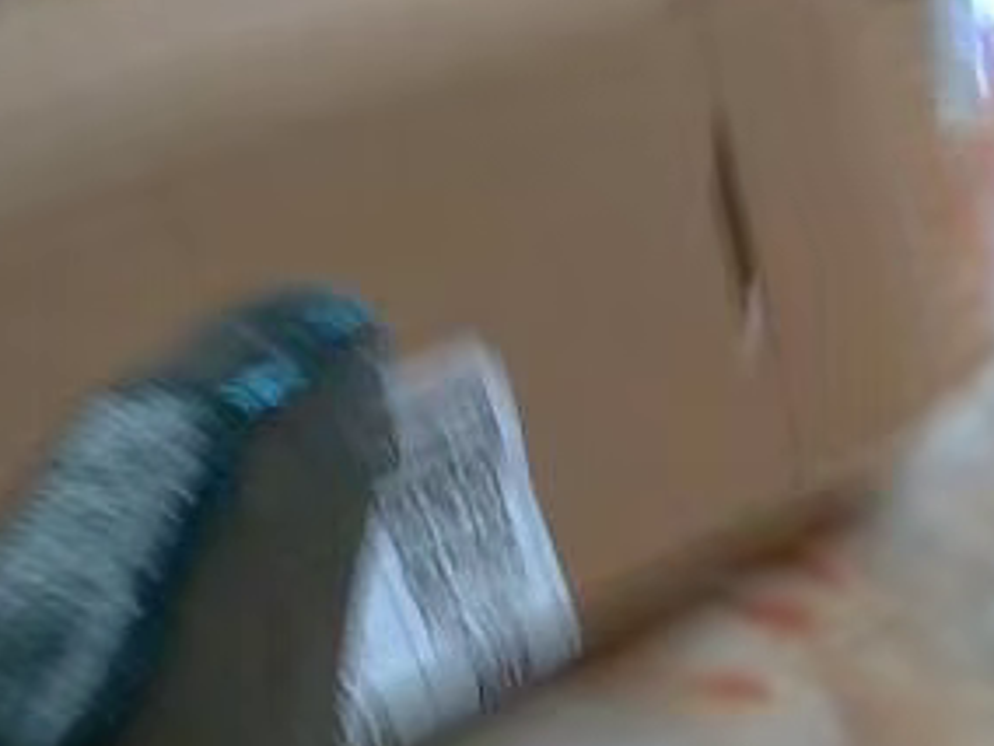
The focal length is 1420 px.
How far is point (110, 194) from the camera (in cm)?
20.1
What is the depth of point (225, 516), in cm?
6.8
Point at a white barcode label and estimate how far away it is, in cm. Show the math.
Position in the image: (463, 611)
Edge pixels: (459, 719), (470, 341)
Apparent size = sqrt((470 - 459)^2 + (719 - 341)^2) = 378 px
Real size ≈ 6.9 cm
Distance = focal length * real size / apparent size = 1420 * 6.9 / 378 = 25.9 cm
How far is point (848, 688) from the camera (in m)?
0.245
